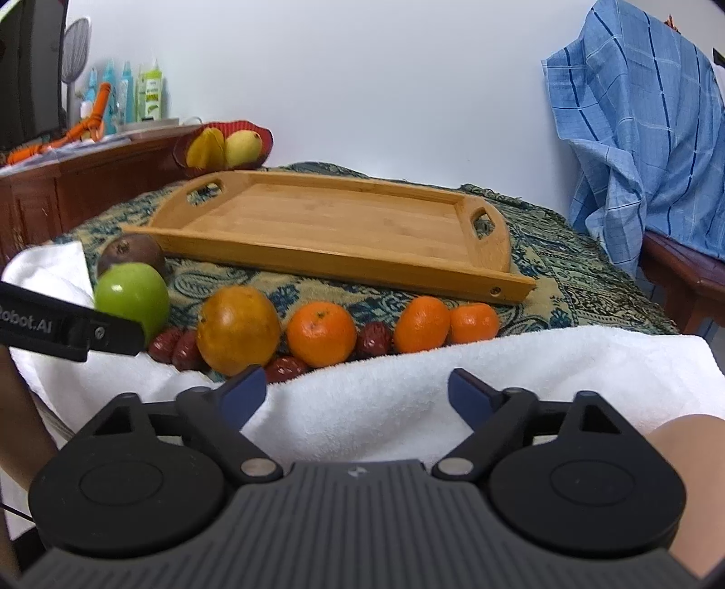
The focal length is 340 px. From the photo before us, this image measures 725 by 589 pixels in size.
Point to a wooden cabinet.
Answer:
[68,186]

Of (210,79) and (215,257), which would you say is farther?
(210,79)

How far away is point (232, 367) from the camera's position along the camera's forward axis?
173mm

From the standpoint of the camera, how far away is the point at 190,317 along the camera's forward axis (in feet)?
0.751

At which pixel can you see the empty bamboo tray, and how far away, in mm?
[336, 222], 362 mm

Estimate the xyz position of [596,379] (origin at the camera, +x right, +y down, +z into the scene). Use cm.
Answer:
(15.4, 5.9, 17.5)

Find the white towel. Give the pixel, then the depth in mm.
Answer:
(498, 375), 177 mm

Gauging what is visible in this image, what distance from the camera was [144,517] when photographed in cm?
3.6

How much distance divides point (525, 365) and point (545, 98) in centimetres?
79.5

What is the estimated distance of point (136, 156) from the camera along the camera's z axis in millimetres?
540

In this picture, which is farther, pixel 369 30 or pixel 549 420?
pixel 369 30

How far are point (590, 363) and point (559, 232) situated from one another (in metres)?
0.386

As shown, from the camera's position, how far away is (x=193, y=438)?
69mm

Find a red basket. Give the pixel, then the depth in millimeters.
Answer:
(226, 145), 588 millimeters

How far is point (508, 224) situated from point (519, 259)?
0.437 feet

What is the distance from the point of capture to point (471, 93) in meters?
0.689

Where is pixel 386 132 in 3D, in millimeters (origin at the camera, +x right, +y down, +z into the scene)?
(66, -390, 772)

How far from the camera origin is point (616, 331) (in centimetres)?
21.3

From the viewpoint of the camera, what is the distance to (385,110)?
0.748m

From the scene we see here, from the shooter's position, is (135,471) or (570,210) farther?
(570,210)

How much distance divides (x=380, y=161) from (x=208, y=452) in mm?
833
